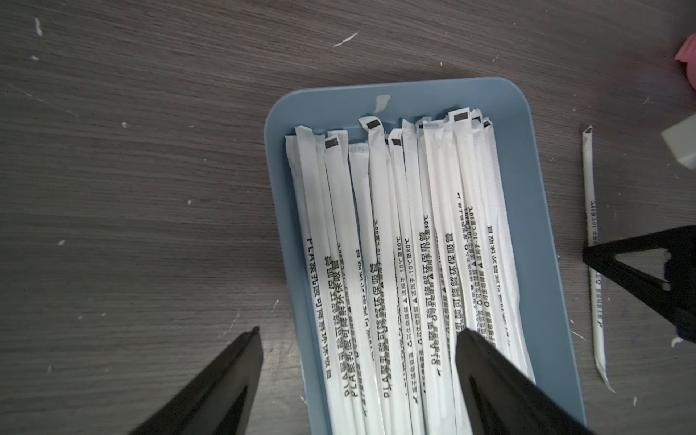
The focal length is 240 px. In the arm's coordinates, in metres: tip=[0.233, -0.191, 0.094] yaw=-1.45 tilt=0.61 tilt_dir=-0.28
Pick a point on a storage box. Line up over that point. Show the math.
Storage box: pixel (324, 109)
Where the gripper would land: (324, 300)
Gap right in the picture ≈ -0.002 m
Gap up in the picture ≈ 0.119 m
Picture right, in the arm's axes = (cos(yaw), sin(yaw)) = (cos(-1.45), sin(-1.45)) = (0.121, -0.993)
Picture up, in the arm's axes = (-sin(yaw), cos(yaw)) = (0.993, 0.121)
Move = gap right × picture right + gap up × picture up = -0.002 × (0.121, -0.993) + 0.119 × (0.993, 0.121) = (0.118, 0.016) m
Target = tip + move = (0.233, -0.191) + (0.118, 0.016) = (0.351, -0.175) m
Distance to move = √(0.118² + 0.016²) = 0.119 m
Lined up before moving (within 0.02 m)? 0.119 ≥ 0.02, so no
